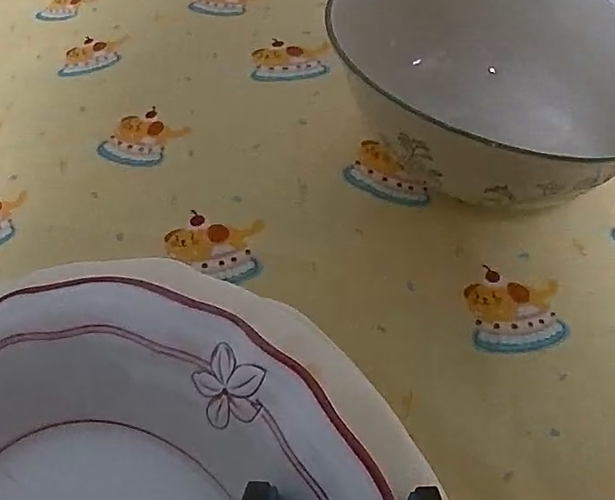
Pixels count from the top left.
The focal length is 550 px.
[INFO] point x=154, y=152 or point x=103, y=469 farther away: Point x=154, y=152
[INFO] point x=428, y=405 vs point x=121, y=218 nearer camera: Point x=428, y=405
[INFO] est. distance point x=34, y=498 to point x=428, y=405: 12.8 cm
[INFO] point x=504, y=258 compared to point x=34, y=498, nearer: Point x=34, y=498
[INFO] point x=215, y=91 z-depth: 25.7 cm
